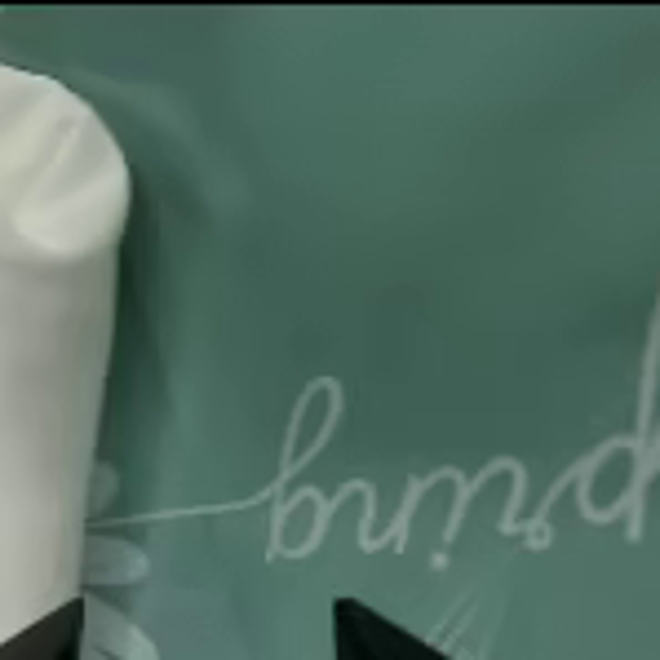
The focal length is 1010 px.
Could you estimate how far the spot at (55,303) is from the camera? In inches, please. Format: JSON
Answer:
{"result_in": 8.7}
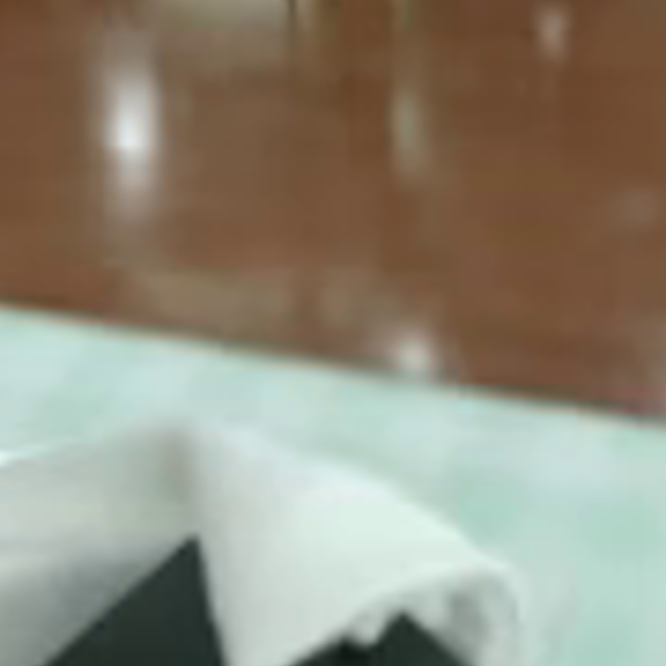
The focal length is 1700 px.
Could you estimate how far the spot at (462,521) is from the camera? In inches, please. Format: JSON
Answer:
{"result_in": 34.2}
